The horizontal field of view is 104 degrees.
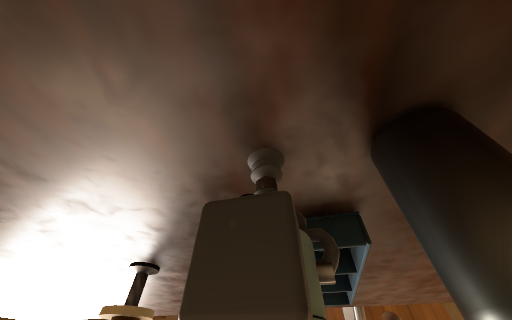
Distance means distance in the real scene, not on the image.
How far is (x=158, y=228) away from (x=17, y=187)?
0.364 ft

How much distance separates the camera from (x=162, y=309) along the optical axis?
0.509 m

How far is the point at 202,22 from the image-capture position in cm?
8.2

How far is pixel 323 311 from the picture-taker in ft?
0.228

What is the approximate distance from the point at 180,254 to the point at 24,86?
0.720ft

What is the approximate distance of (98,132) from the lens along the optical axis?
0.120 m

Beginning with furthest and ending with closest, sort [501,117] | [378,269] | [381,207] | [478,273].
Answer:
[378,269], [381,207], [501,117], [478,273]

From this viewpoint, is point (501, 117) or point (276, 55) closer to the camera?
point (276, 55)

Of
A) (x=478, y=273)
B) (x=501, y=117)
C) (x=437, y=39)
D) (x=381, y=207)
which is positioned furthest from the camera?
(x=381, y=207)

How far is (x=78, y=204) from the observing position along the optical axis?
175 mm

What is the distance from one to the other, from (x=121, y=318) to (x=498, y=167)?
34.2cm

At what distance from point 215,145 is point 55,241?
9.72 inches

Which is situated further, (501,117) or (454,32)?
(501,117)

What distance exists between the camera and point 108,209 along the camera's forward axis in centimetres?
18.0

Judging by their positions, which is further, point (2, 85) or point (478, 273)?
point (2, 85)

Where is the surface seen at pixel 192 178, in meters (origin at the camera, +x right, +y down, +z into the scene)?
(-0.047, 0.014, 0.150)

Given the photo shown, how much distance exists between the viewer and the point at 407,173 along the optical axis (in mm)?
95

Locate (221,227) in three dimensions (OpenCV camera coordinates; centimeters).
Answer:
(-1.1, 2.1, 6.2)

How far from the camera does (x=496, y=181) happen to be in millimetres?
71

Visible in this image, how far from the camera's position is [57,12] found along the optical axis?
0.260 feet

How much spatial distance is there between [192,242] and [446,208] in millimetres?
223

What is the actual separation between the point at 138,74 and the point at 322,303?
0.407 ft

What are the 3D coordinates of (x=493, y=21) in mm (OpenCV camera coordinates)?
(96, -56, 81)
